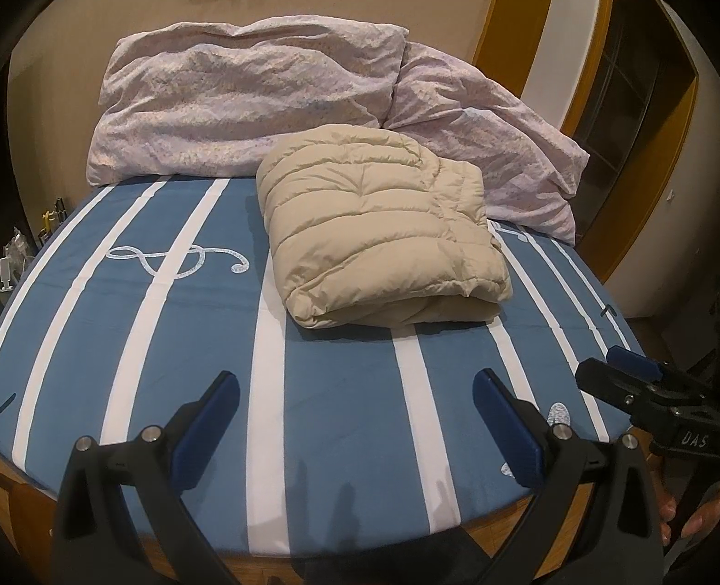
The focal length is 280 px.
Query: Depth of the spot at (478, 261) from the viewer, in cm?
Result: Roughly 27.8 cm from the viewpoint.
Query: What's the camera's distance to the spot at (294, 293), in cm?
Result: I'd estimate 25.0 cm.
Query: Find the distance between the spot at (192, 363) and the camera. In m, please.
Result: Maybe 0.209 m.
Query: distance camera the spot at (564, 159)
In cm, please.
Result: It's 52.7 cm away.
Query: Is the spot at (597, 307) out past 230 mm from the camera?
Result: yes
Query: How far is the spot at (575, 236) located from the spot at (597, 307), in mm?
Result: It comes to 1285 mm.
